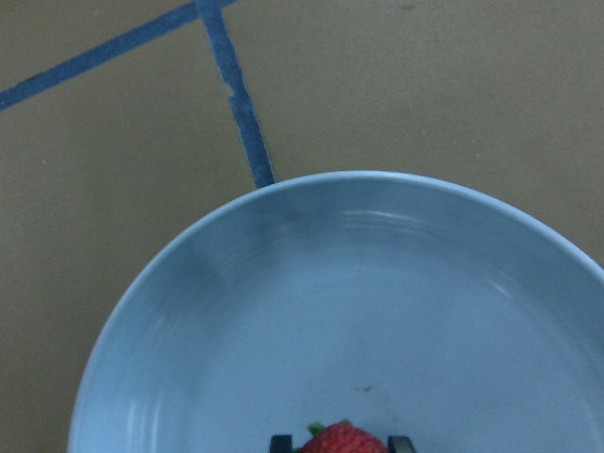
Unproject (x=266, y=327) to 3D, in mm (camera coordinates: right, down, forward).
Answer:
(-14, 40, 172)

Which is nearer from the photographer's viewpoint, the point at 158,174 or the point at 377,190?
the point at 377,190

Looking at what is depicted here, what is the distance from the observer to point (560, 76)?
0.545 ft

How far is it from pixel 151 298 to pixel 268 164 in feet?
0.233

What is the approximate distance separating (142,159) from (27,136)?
0.211 feet

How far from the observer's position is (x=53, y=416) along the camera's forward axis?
0.190m

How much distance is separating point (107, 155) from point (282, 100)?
86 mm

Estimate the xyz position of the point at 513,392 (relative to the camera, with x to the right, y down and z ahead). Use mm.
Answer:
(73, 58, 151)

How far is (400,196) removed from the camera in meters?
0.150

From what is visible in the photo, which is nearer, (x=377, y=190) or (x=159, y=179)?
(x=377, y=190)

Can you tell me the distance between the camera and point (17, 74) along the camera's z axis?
218mm

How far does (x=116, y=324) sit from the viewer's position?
0.525 ft

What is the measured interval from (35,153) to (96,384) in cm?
11.8

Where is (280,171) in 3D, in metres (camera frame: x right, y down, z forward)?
(-0.009, -0.023, 0.184)

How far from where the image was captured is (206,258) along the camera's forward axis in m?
0.165

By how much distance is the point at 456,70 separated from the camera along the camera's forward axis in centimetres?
17.4

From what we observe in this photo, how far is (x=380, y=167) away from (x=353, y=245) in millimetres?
35

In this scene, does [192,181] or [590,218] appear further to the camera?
[192,181]

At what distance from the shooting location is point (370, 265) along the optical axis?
0.166 meters

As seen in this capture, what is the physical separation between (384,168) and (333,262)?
43mm

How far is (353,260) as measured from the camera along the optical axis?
0.167 m
